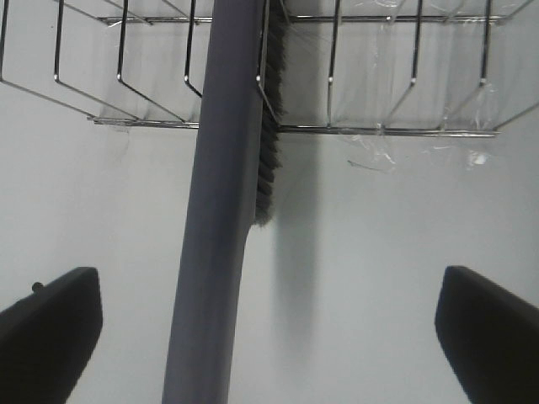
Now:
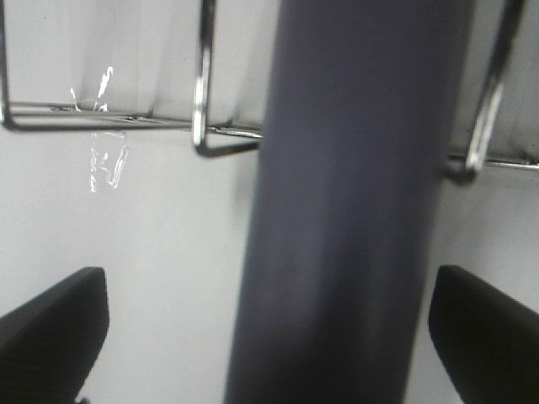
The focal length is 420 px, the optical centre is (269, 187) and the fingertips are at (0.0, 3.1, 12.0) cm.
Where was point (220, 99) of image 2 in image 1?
[184, 110]
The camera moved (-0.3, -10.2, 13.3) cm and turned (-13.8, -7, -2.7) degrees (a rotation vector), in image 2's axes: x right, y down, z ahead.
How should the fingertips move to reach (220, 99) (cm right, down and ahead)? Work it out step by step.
Same point in image 1: (184, 110)
Lens distortion: small
With the camera's turn undone = (184, 110) rotated by (13.8, 7, 2.7) degrees = (238, -2)
Parallax in y = -2 - 99 = -101 px
Pixels from centre = -2 - 187 = -189 px
Depth = (focal length · move down - pixels from centre · move ahead) / parallax = (420 · (-10.2) - (-189) · 13.3) / (-101) = (-4284 - (-2513.7)) / (-101) = -1770.3 / (-101) = 17.5 cm
Right of the camera = (x - centre x) · depth / focal length = (220 - 269) · 17.5 / 420 = -2.0 cm
Down from the camera = (y - centre y) · depth / focal length = (99 - 187) · 17.5 / 420 = -3.7 cm
From the fingertips = (right, down, depth) - fingertips = (-2.0, -3.7, 17.5) - (0.0, 3.1, 12.0) = (-2.0, -6.8, 5.5) cm
Would closing now pinch that exact spot? no
